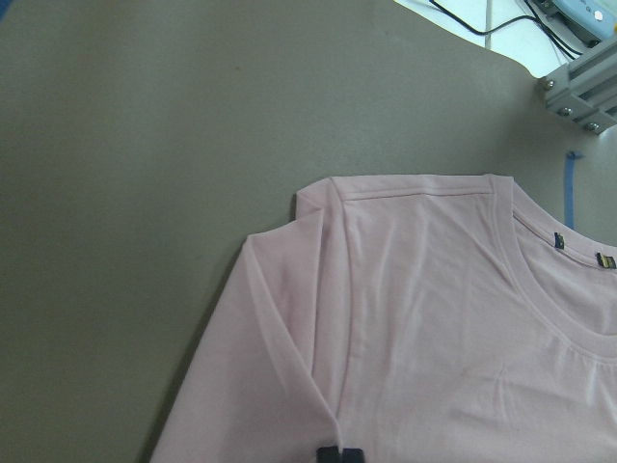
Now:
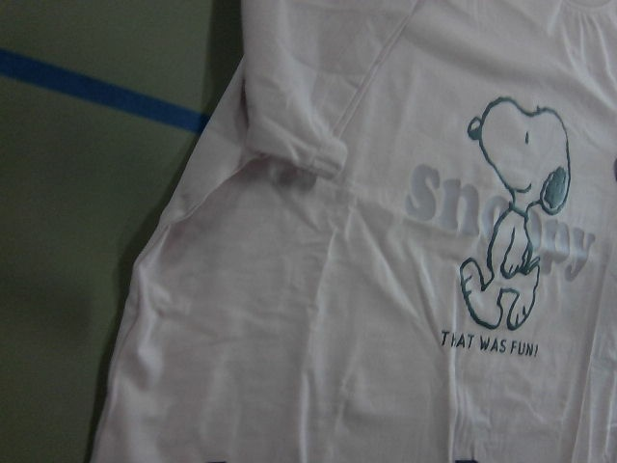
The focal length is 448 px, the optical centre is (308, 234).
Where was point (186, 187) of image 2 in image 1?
out of view
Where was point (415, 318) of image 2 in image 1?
out of view
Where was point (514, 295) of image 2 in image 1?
out of view
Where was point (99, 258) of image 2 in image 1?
out of view
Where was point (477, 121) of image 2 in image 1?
out of view
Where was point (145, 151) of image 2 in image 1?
out of view
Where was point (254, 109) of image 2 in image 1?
out of view
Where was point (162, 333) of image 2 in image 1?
out of view
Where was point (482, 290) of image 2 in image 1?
out of view
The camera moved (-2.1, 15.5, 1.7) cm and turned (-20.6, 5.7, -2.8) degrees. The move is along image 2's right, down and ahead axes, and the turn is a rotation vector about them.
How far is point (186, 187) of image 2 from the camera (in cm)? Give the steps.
In image 1: out of view, so can't triangulate
Estimated depth ≈ 19.8 cm
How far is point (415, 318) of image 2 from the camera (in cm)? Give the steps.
In image 1: out of view, so can't triangulate
Estimated depth ≈ 28.4 cm
